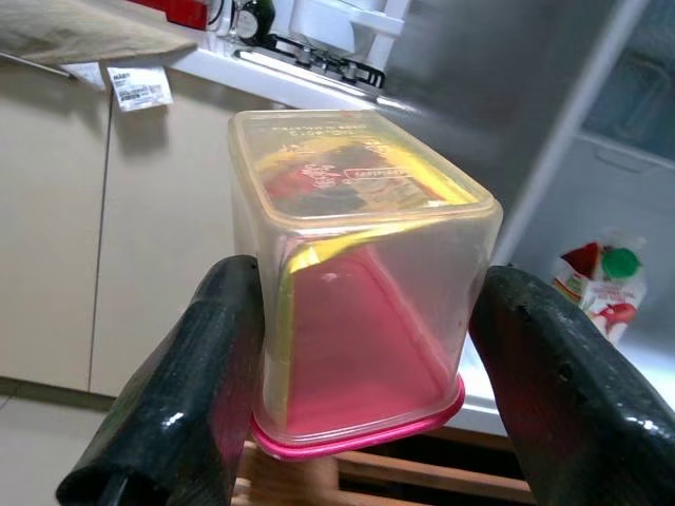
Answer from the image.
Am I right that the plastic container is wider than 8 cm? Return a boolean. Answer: false
